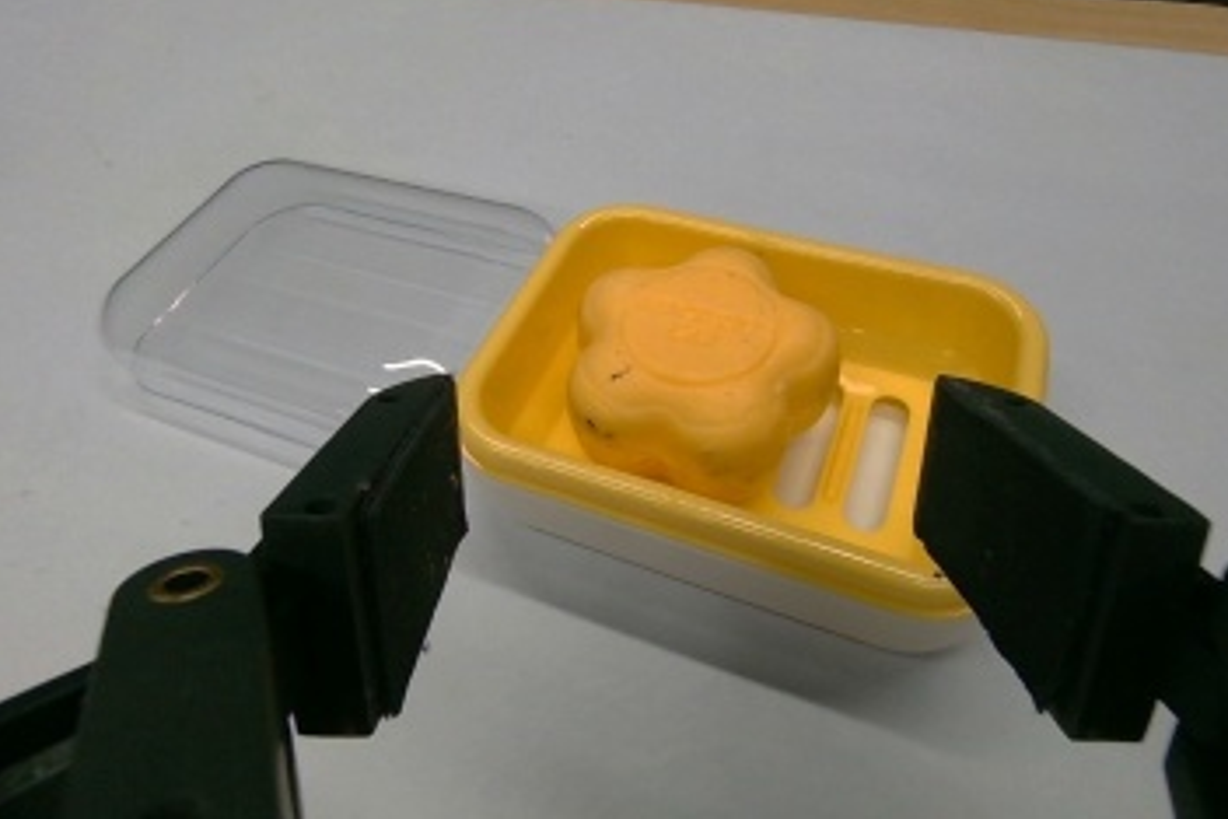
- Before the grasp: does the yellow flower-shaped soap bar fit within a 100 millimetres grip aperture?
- Yes
